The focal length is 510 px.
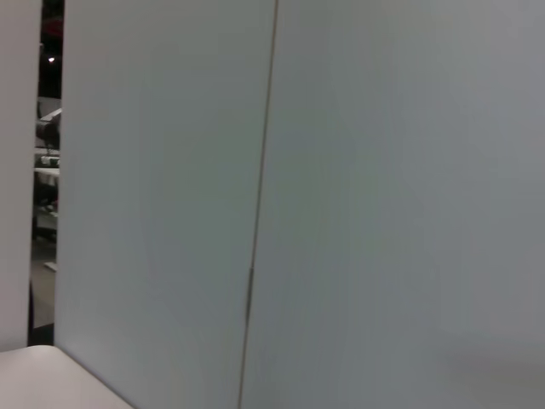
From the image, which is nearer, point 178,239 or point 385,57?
point 385,57

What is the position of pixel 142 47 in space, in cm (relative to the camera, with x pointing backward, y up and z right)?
(-55.8, 17.0, -14.5)

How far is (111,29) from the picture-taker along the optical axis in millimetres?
600

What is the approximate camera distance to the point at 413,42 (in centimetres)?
34.2

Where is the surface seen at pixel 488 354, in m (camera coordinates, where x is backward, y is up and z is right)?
(-0.317, -0.091, 0.128)

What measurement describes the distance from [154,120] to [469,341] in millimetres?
380

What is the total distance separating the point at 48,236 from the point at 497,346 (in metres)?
4.53

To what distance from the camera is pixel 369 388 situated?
1.241 feet

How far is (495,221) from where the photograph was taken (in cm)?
31.0

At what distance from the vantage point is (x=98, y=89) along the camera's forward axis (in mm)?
630

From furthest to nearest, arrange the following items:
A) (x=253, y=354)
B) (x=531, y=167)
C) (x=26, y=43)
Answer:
(x=26, y=43) → (x=253, y=354) → (x=531, y=167)

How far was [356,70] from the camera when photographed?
37.2 cm

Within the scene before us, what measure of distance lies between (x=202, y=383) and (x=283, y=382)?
0.11 meters

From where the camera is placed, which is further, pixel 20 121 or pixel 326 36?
pixel 20 121

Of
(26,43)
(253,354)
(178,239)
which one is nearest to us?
(253,354)

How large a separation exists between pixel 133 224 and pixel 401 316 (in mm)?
346

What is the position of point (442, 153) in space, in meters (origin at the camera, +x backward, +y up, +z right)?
(-0.331, 0.033, 0.105)

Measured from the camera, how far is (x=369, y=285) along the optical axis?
0.37 metres

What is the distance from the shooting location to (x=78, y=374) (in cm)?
67.3

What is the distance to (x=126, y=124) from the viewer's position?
0.59 meters

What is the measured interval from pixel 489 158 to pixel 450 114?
38mm

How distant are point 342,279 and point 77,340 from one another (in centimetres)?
46.1
